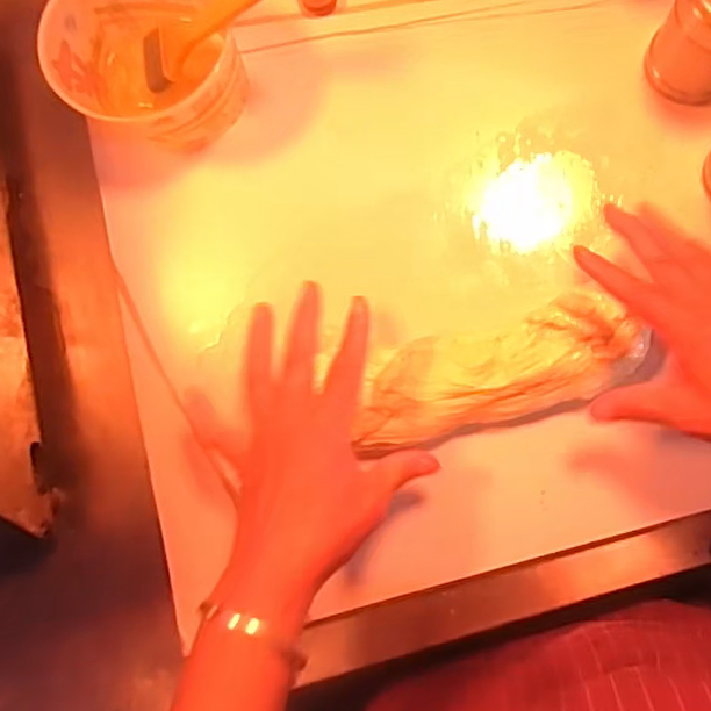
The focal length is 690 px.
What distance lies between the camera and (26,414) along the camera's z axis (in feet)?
1.62

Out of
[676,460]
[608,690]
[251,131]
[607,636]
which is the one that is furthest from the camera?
[251,131]

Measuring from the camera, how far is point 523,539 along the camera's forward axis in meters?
0.47

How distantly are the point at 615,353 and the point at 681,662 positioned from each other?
0.18 meters

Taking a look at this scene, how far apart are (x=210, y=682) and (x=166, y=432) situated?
0.629ft

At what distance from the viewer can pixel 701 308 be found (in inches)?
13.83

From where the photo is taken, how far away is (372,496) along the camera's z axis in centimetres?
39.2

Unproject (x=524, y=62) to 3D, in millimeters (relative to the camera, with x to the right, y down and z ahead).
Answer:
(125, -217, 473)

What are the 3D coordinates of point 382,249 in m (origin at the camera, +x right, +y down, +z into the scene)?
(0.023, -0.079, 0.499)

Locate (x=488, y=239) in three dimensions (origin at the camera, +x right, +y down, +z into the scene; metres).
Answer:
(0.098, -0.084, 0.481)

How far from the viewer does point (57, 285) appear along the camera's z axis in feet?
1.82

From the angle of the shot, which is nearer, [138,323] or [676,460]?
[676,460]

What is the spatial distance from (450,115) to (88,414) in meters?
0.34

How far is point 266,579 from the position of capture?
0.37m

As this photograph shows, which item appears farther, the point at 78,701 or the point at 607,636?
the point at 78,701

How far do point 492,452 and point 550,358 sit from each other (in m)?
0.08

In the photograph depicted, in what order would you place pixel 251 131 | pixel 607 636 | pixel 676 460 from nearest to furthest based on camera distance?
pixel 607 636, pixel 676 460, pixel 251 131

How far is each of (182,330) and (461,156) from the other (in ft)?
0.77

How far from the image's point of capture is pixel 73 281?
551 mm

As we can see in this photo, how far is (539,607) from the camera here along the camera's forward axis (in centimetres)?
47.2

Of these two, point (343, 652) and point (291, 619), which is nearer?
point (291, 619)

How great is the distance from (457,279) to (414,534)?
0.18 metres

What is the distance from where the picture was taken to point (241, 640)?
0.36 meters
